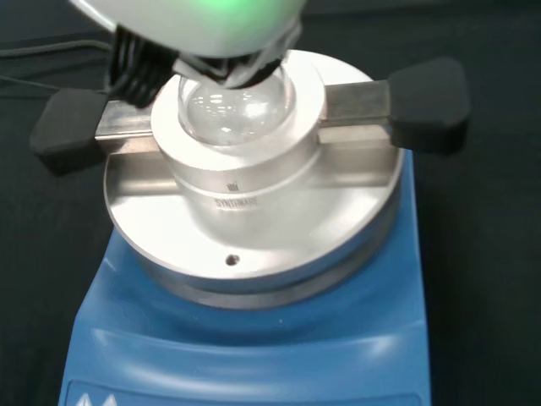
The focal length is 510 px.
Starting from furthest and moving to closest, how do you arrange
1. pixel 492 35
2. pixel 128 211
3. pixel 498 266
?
pixel 492 35 → pixel 498 266 → pixel 128 211

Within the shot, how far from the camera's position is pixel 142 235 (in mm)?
242

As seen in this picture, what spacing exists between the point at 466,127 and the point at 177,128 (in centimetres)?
12.1

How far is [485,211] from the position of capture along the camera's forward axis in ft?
1.03

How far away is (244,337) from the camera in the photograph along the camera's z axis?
0.777 feet

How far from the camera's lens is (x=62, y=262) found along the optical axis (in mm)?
334

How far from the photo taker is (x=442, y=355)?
26.7 cm

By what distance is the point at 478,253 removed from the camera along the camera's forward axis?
0.30 m

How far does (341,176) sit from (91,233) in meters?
0.19

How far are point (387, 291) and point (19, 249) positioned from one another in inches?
9.69

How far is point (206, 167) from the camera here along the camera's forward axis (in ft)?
0.70

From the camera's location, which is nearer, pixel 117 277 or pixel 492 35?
pixel 117 277

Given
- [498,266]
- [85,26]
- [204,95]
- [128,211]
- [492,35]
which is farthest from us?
[85,26]

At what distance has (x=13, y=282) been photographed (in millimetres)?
330

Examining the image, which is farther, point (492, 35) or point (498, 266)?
point (492, 35)

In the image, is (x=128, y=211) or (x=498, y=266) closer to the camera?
(x=128, y=211)

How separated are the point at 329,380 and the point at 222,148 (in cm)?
10.7

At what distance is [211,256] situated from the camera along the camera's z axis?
230 mm

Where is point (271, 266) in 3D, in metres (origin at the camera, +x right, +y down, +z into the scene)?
(0.000, 0.027, 0.222)

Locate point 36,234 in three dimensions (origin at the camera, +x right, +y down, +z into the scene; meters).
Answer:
(-0.159, 0.021, 0.350)

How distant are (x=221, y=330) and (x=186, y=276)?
3.2cm

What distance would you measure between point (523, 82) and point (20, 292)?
1.204 ft

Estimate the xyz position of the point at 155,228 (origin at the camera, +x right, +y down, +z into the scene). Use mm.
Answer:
(-55, 12, 243)
